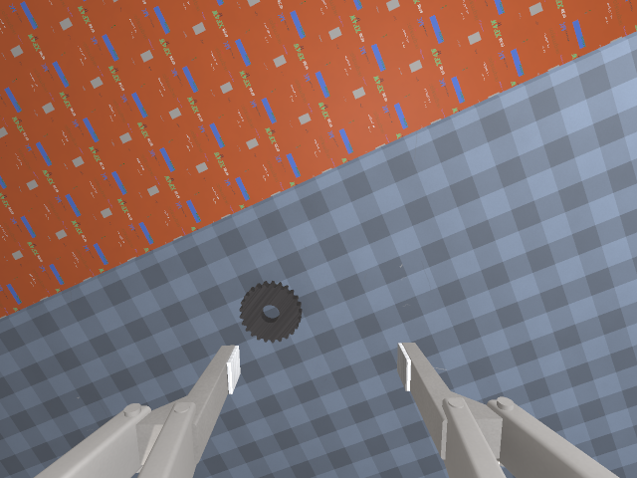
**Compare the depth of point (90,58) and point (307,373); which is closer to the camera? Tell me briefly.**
The closer one is point (307,373).

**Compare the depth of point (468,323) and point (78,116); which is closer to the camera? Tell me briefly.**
The closer one is point (468,323).

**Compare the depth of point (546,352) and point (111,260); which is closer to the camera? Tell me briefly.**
The closer one is point (546,352).

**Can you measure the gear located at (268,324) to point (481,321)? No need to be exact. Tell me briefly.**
That's roughly 14 cm.

